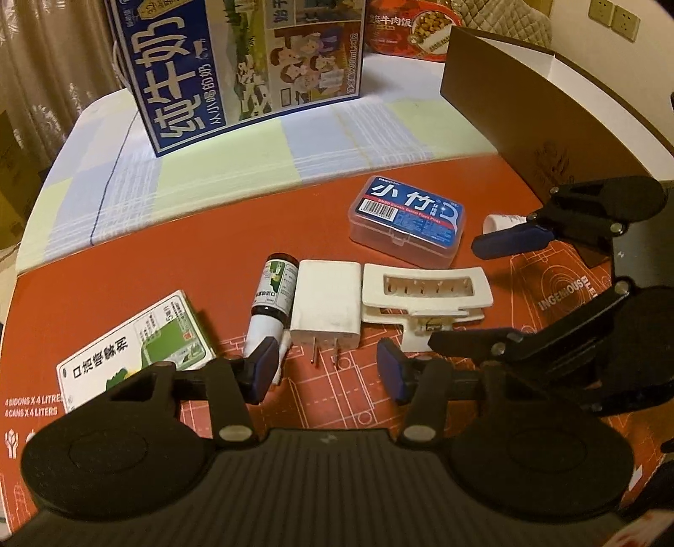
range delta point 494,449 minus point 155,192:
-9.1 inches
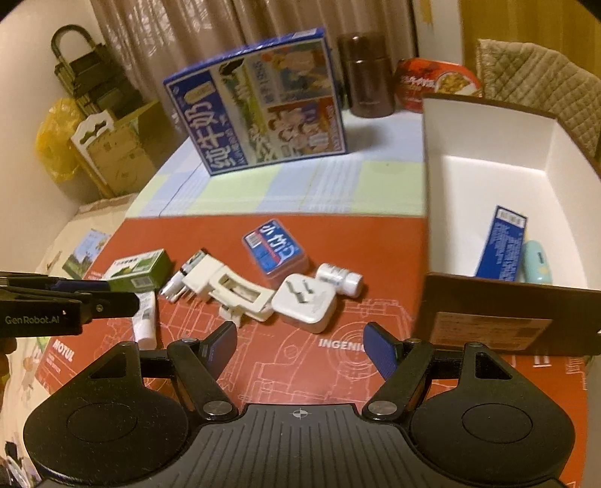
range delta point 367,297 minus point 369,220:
-2.8 inches
